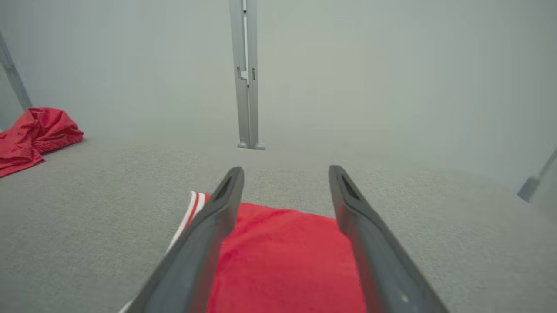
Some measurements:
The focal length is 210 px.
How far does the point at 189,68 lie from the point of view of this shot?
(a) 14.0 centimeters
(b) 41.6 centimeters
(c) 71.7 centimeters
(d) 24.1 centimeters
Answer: (c)
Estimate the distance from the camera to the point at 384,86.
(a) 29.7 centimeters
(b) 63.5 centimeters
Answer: (b)
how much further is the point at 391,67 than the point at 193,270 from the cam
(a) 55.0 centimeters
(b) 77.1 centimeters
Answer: (a)
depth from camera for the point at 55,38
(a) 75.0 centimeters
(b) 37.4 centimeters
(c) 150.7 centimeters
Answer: (a)
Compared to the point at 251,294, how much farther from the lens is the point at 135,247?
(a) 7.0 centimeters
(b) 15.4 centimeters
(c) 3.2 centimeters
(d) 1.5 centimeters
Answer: (a)
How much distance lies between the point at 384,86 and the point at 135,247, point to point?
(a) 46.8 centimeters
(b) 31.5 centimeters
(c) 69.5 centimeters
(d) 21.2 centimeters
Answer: (c)
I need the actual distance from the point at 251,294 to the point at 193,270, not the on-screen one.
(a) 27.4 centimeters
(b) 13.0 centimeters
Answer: (b)
